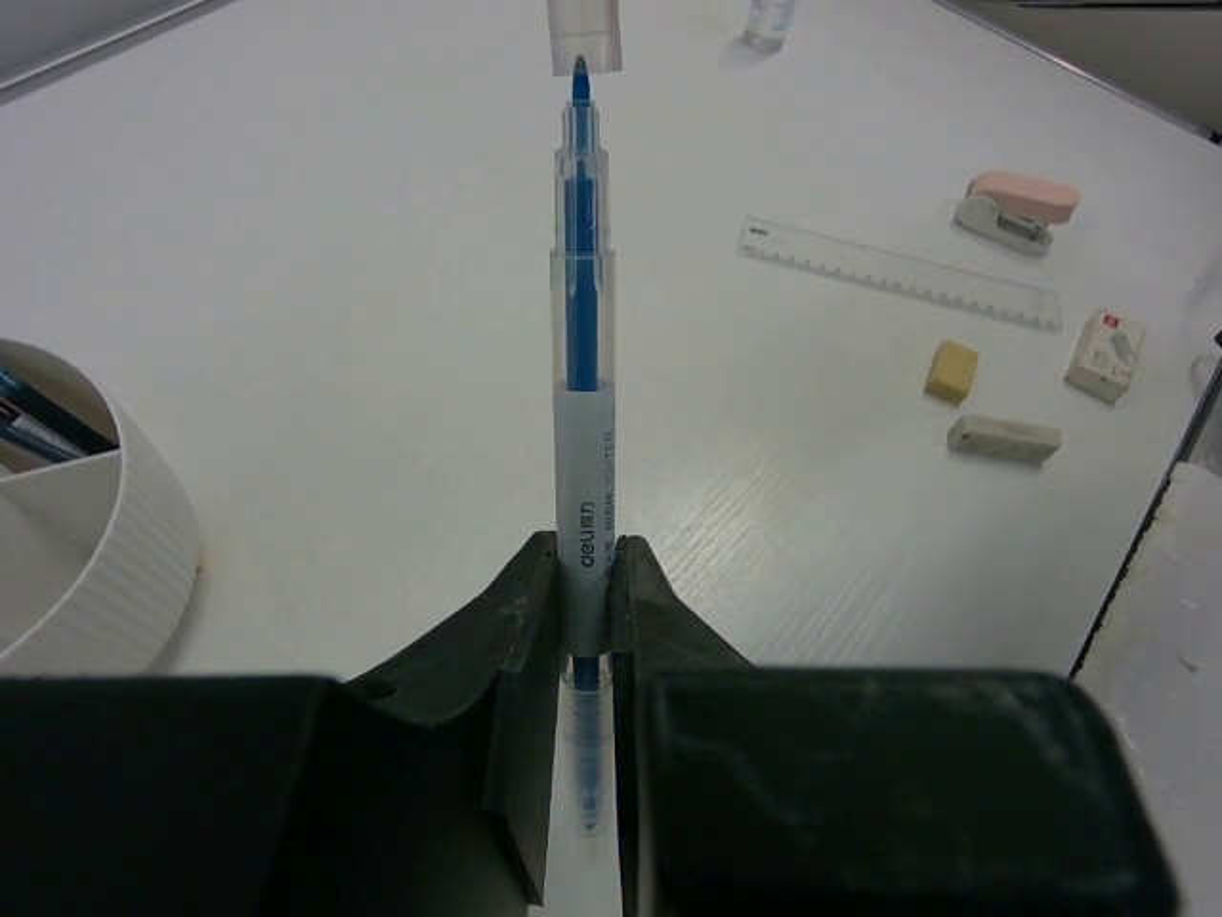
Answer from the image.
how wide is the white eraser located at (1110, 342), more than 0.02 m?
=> yes
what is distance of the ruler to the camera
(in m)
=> By my estimate, the ruler is 0.473 m from the camera.
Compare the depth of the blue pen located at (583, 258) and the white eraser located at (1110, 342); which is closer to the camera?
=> Out of the blue pen located at (583, 258) and the white eraser located at (1110, 342), closest to the camera is the blue pen.
